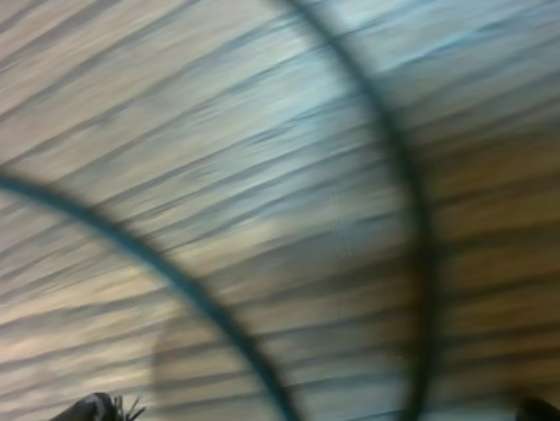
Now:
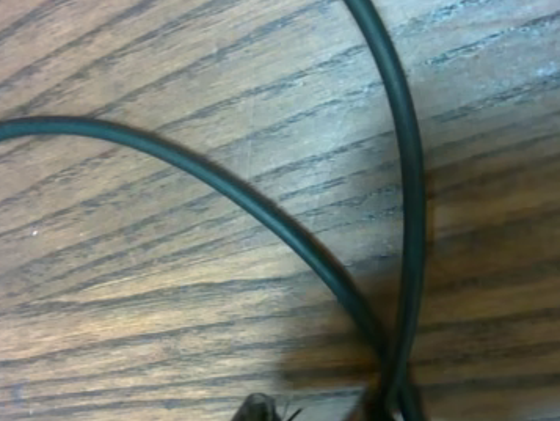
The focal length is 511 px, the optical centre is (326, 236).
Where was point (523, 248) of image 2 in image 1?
[343, 256]
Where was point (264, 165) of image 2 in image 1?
[104, 193]
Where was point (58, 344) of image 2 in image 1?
out of view
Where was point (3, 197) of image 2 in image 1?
out of view
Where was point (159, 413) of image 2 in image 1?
out of view
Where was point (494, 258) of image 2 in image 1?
[319, 267]
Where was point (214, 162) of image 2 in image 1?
[59, 193]
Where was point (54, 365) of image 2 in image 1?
out of view
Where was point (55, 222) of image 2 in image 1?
out of view
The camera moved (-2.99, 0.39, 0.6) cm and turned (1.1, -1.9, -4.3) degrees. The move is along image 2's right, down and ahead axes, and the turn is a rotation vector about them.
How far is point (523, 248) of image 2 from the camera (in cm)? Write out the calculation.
Match in image 1: (343, 256)
Lens distortion: small
Without the rotation = (343, 256) rotated by (-1.1, 1.9, 4.3) degrees = (358, 268)
Parallax in x = 358 − 523 = -165 px
Pixels from centre = 358 − 326 = 32 px
Depth = (focal length × move right − pixels from centre × move ahead) / parallax = (511 × (-2.99) − 32 × 0.6) / (-165) = (-1527.89 − 19.2) / (-165) = -1547.09 / (-165) = 9.4 cm
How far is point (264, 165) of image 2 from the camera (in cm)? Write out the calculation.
Match in image 1: (104, 193)
Lens distortion: small
Without the rotation = (104, 193) rotated by (-1.1, 1.9, 4.3) degrees = (128, 188)
Parallax in x = 128 − 264 = -136 px
Pixels from centre = 128 − 326 = -198 px
Depth = (focal length × move right − pixels from centre × move ahead) / parallax = (511 × (-2.99) − (-198) × 0.6) / (-136) = (-1527.89 − (-118.8)) / (-136) = -1409.09 / (-136) = 10.4 cm
